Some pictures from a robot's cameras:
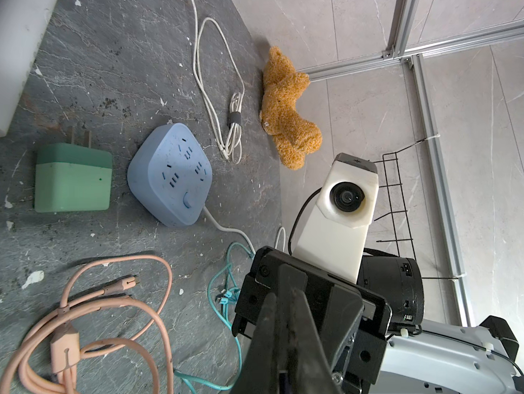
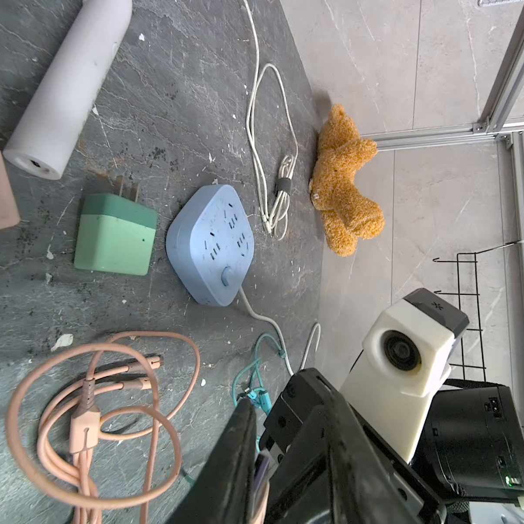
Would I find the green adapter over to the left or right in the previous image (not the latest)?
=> left
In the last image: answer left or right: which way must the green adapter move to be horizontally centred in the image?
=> right
